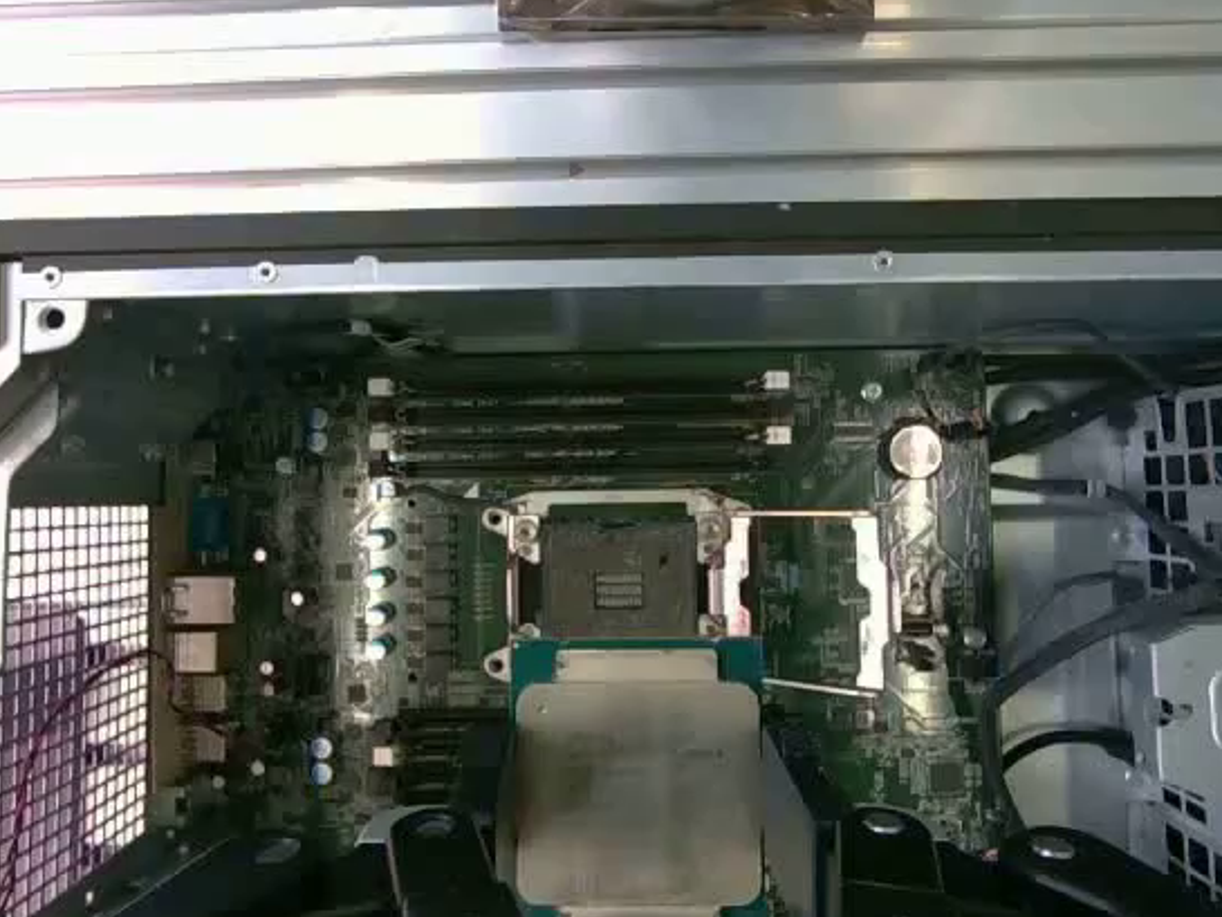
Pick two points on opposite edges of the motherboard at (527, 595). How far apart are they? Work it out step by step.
Physical size ≈ 28.2 cm
Endpoints: (235, 592), (990, 600)
Apparent size = sqrt((990 - 235)^2 + (600 - 592)^2) = 755 px
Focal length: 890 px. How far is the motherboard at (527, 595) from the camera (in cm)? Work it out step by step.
Distance from the camera = focal length * physical size / apparent size = 890 * 28.2 / 755 = 33.2 cm
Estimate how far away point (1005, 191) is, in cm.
36.7
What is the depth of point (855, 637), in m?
0.336
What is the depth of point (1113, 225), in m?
0.196
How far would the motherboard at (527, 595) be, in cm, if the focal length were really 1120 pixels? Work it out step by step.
Distance from the camera = focal length * physical size / apparent size = 1120 * 28.2 / 755 = 41.8 cm
